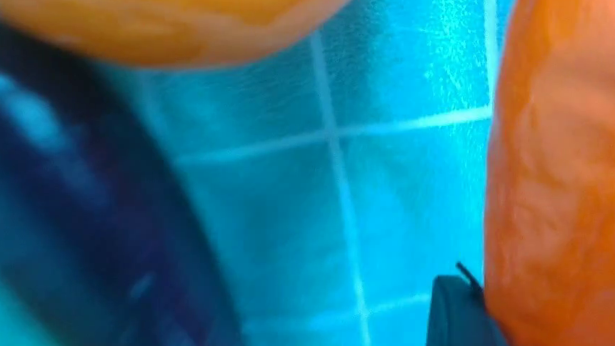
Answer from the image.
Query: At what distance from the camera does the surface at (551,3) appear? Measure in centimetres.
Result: 7.8 centimetres or so.
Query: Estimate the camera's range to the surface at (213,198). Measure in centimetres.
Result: Around 16.3 centimetres.
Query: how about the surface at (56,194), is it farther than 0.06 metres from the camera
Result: yes
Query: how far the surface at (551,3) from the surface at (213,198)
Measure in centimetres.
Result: Just about 10.4 centimetres.
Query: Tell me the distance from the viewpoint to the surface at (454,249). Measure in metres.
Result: It's roughly 0.169 metres from the lens.
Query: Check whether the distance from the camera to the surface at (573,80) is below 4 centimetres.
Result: no
